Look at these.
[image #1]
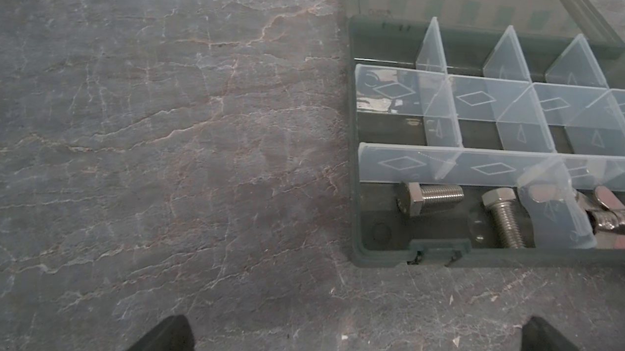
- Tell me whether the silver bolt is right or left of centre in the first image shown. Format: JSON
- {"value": "right"}
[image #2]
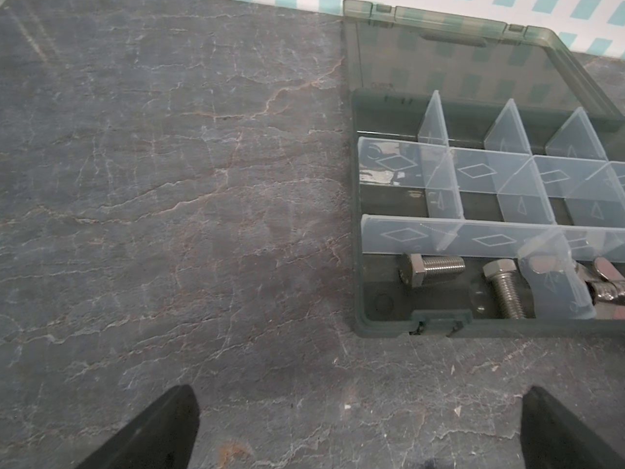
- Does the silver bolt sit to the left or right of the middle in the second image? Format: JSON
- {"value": "right"}
